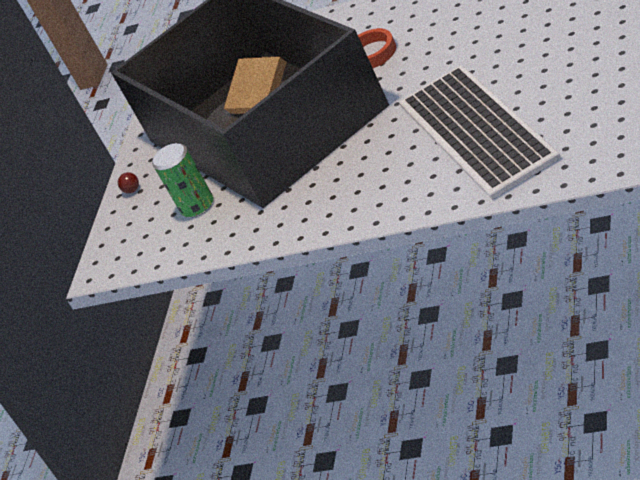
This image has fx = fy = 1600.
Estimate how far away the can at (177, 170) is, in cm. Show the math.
Real span ~ 13.3 cm
Edge pixels: (164, 147), (201, 213)
Span in pixels = sqrt((201 - 164)**2 + (213 - 147)**2) = 76 px
Distance from the camera = focal length * real span / span in pixels = 1600 * 13.3 / 76 = 280.0 cm
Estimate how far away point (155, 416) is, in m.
3.411
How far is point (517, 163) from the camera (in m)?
2.557
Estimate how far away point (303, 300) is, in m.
3.507
